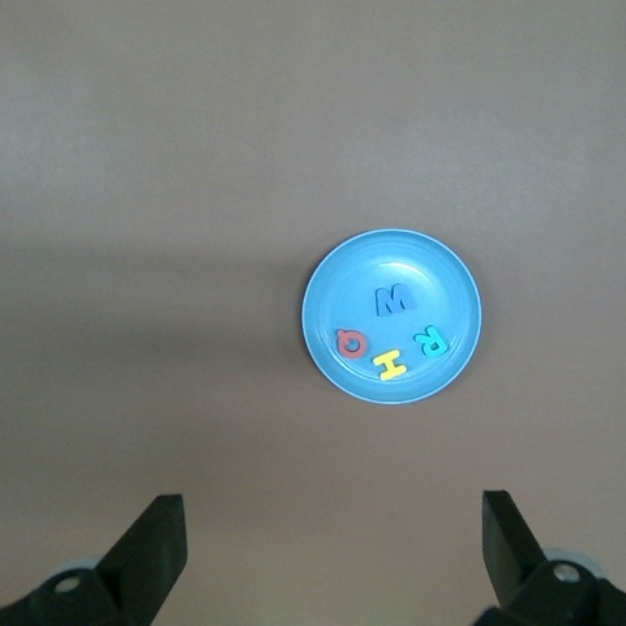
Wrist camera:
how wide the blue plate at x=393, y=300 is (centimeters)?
19.5 centimeters.
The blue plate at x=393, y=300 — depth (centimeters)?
56.9 centimeters.
